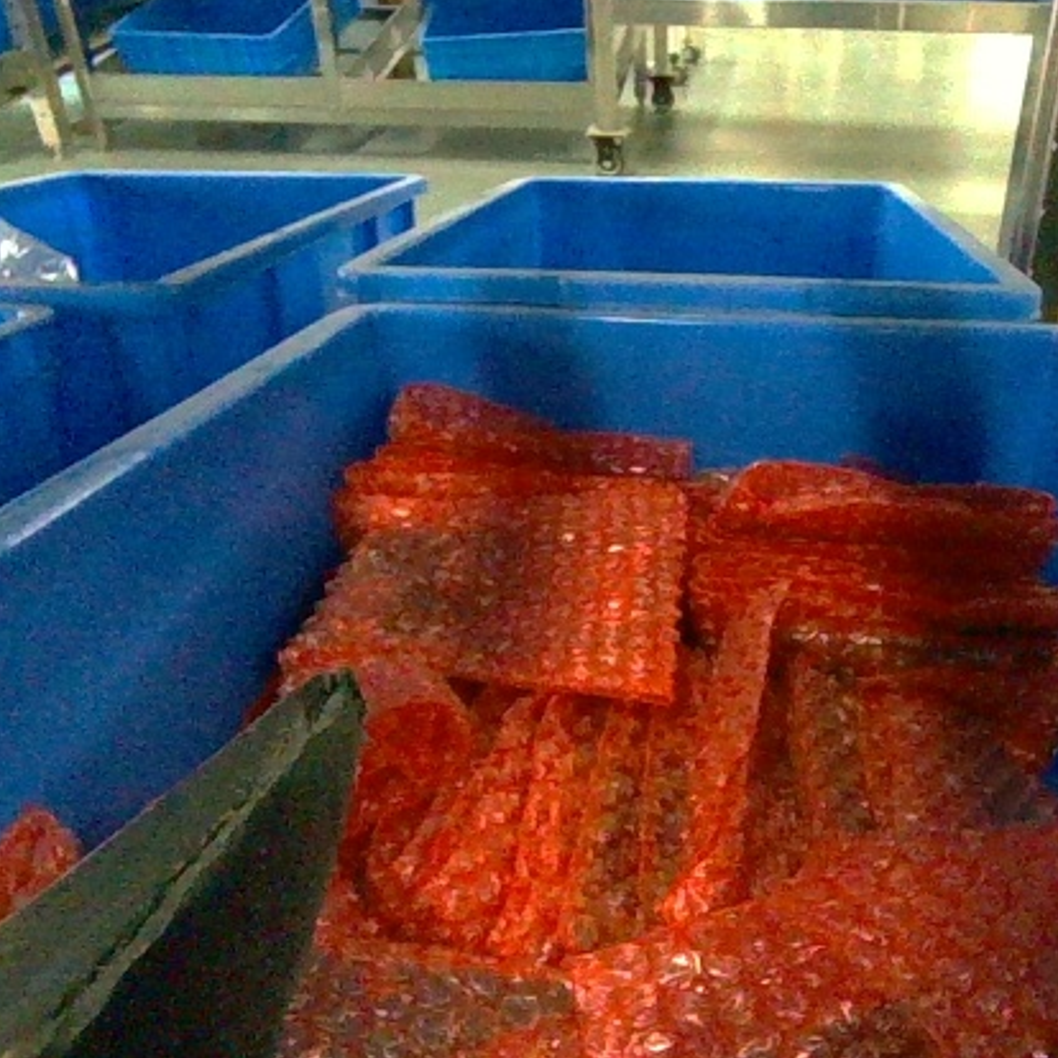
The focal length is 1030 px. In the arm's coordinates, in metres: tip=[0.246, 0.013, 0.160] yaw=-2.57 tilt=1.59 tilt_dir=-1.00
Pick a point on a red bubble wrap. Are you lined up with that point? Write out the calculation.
Red bubble wrap: at (37, 849)
Where the gripper would land if it went straight down: below the image
Error right in the image: about -0.159 m
Error up in the image: about 0.086 m
Image right, in the arm's axes = (cos(yaw), sin(yaw)) = (cos(-2.57), sin(-2.57)) = (-0.841, -0.541)
Image up, in the arm's axes = (-sin(yaw), cos(yaw)) = (0.541, -0.841)
Move = error right * image right + error up * image up = -0.159 * (-0.841, -0.541) + 0.086 * (0.541, -0.841) = (0.180, 0.014) m
Goal = tip + move = (0.246, 0.013) + (0.180, 0.014) = (0.426, 0.027) m
Length of the move = sqrt(0.180^2 + 0.014^2) = 0.181 m
Lined up (within 0.02 m)? 0.181 >= 0.02, so no
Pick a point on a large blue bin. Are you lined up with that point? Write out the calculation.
Large blue bin: at (77, 645)
Where the gripper would land if it went straight down: below the image
Error right in the image: about -0.171 m
Error up in the image: about 0.137 m
Image right, in the arm's axes = (cos(yaw), sin(yaw)) = (cos(-2.57), sin(-2.57)) = (-0.841, -0.541)
Image up, in the arm's axes = (-sin(yaw), cos(yaw)) = (0.541, -0.841)
Move = error right * image right + error up * image up = -0.171 * (-0.841, -0.541) + 0.137 * (0.541, -0.841) = (0.218, -0.023) m
Goal = tip + move = (0.246, 0.013) + (0.218, -0.023) = (0.464, -0.010) m
Length of the move = sqrt(0.218^2 + (-0.023)^2) = 0.219 m
Lined up (within 0.02 m)? 0.219 >= 0.02, so no
